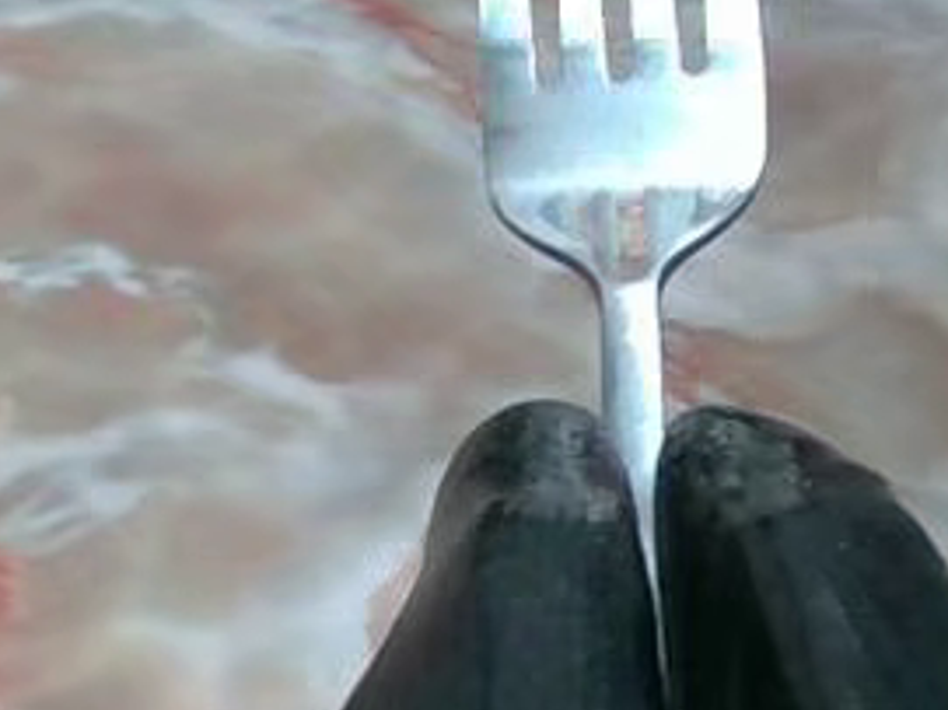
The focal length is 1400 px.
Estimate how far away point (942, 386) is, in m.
0.317
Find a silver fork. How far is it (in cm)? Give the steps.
Pixel: (624, 166)
Edges: (483, 132), (763, 121)
Apparent size = √((763 - 483)² + (132 - 121)²) = 280 px
True size ≈ 2.4 cm
Depth = focal length · true size / apparent size = 1400 · 2.4 / 280 = 12.0 cm
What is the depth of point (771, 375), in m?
0.315
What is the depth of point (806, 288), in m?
0.341
